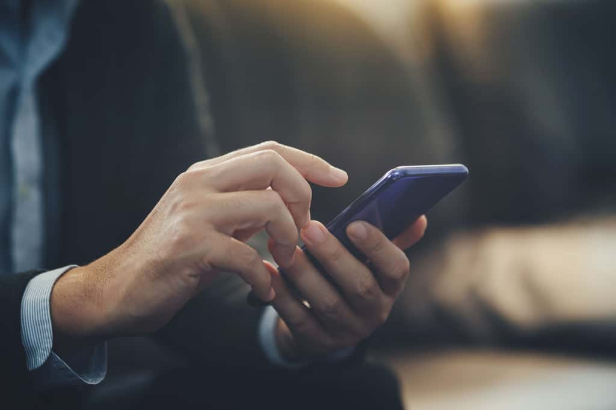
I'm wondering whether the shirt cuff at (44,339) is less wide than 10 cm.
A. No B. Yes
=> B. Yes
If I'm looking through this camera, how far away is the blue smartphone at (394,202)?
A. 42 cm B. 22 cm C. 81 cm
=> A. 42 cm
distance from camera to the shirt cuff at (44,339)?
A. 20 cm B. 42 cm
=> B. 42 cm
